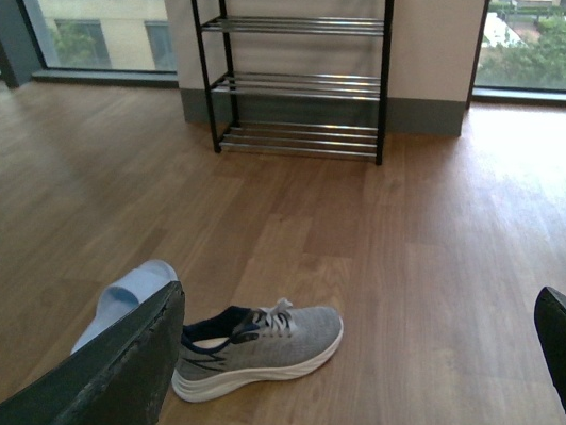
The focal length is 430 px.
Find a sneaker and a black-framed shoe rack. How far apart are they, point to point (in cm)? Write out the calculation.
Sneaker: at (242, 346), depth ≈ 59.3 cm
Black-framed shoe rack: at (360, 143), depth ≈ 129.6 cm
Offset across the image ≈ 44.2 cm
Depth offset = 129.6 - 59.3 = 70.3 cm
Total distance = sqrt(offset across the image^2 + depth offset^2) = sqrt(44.2^2 + 70.3^2) = 83.0 cm
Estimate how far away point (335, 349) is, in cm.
66.2
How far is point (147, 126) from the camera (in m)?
1.379
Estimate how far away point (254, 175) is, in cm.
111.8
